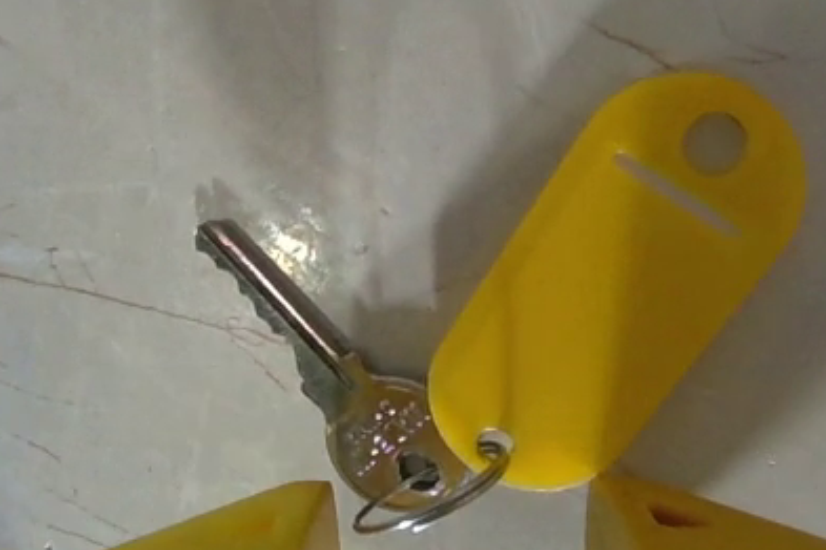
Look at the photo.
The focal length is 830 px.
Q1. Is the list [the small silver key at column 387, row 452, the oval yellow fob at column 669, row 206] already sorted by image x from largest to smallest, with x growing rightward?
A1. No

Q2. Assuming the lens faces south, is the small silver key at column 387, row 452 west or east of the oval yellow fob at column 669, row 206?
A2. East

